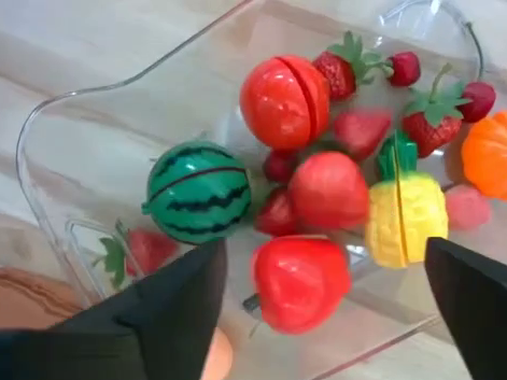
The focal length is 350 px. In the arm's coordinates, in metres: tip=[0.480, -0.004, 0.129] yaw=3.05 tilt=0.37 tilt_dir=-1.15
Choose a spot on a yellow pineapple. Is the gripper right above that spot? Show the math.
Yellow pineapple: pixel (406, 215)
Spot straight below the gripper: (353, 219)
Offset right in the picture ≈ 0.029 m
Offset up in the picture ≈ 0.003 m
Picture right, in the arm's axes = (cos(yaw), sin(yaw)) = (cos(3.05), sin(3.05)) = (-0.996, 0.091)
Picture up, in the arm's axes = (-sin(yaw), cos(yaw)) = (-0.091, -0.996)
Move = offset right * picture right + offset up * picture up = 0.029 * (-0.996, 0.091) + 0.003 * (-0.091, -0.996) = (-0.029, 0.000) m
Target = tip + move = (0.480, -0.004) + (-0.029, 0.000) = (0.451, -0.004) m
Length of the move = sqrt((-0.029)^2 + 0.000^2) = 0.029 m
Lined up (within 0.02 m)? 0.029 >= 0.02, so no
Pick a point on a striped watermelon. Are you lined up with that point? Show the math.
Striped watermelon: pixel (198, 193)
Spot straight below the gripper: (353, 219)
Offset right in the picture ≈ -0.083 m
Offset up in the picture ≈ 0.014 m
Picture right, in the arm's axes = (cos(yaw), sin(yaw)) = (cos(3.05), sin(3.05)) = (-0.996, 0.091)
Picture up, in the arm's axes = (-sin(yaw), cos(yaw)) = (-0.091, -0.996)
Move = offset right * picture right + offset up * picture up = -0.083 * (-0.996, 0.091) + 0.014 * (-0.091, -0.996) = (0.081, -0.021) m
Target = tip + move = (0.480, -0.004) + (0.081, -0.021) = (0.561, -0.025) m
Length of the move = sqrt(0.081^2 + (-0.021)^2) = 0.084 m
Lined up (within 0.02 m)? 0.084 >= 0.02, so no
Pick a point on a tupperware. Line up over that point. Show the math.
Tupperware: pixel (88, 108)
Spot straight below the gripper: (353, 219)
Offset right in the picture ≈ -0.201 m
Offset up in the picture ≈ 0.075 m
Picture right, in the arm's axes = (cos(yaw), sin(yaw)) = (cos(3.05), sin(3.05)) = (-0.996, 0.091)
Picture up, in the arm's axes = (-sin(yaw), cos(yaw)) = (-0.091, -0.996)
Move = offset right * picture right + offset up * picture up = -0.201 * (-0.996, 0.091) + 0.075 * (-0.091, -0.996) = (0.193, -0.093) m
Target = tip + move = (0.480, -0.004) + (0.193, -0.093) = (0.673, -0.097) m
Length of the move = sqrt(0.193^2 + (-0.093)^2) = 0.214 m
Already lined up (within 0.02 m)? 0.214 >= 0.02, so no
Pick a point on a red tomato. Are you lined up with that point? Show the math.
Red tomato: pixel (286, 102)
Spot straight below the gripper: (353, 219)
Offset right in the picture ≈ -0.036 m
Offset up in the picture ≈ 0.064 m
Picture right, in the arm's axes = (cos(yaw), sin(yaw)) = (cos(3.05), sin(3.05)) = (-0.996, 0.091)
Picture up, in the arm's axes = (-sin(yaw), cos(yaw)) = (-0.091, -0.996)
Move = offset right * picture right + offset up * picture up = -0.036 * (-0.996, 0.091) + 0.064 * (-0.091, -0.996) = (0.030, -0.067) m
Target = tip + move = (0.480, -0.004) + (0.030, -0.067) = (0.510, -0.071) m
Length of the move = sqrt(0.030^2 + (-0.067)^2) = 0.073 m
Lined up (within 0.02 m)? 0.073 >= 0.02, so no
